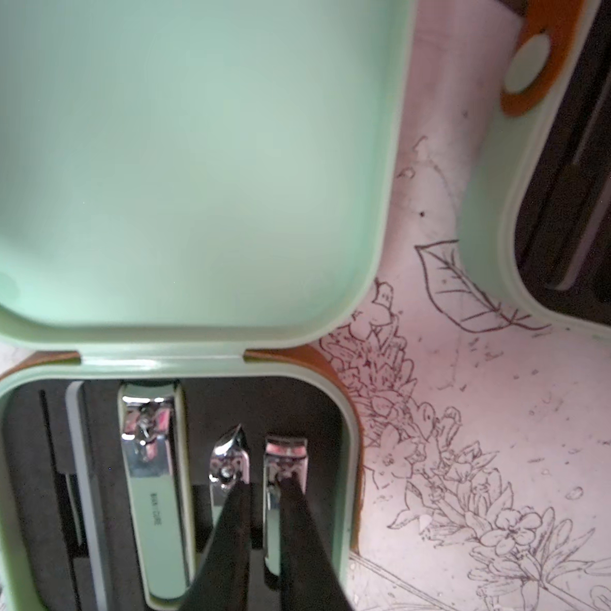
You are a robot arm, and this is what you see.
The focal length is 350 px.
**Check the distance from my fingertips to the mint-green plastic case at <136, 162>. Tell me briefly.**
Straight-line range from the fingertips to the mint-green plastic case at <136, 162>: 8.7 centimeters.

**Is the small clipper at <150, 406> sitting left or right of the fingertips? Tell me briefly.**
With respect to the fingers, the small clipper at <150, 406> is located on the left.

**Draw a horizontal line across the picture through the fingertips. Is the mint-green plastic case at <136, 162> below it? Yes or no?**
No.

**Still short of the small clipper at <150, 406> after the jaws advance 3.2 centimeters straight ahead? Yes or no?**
No

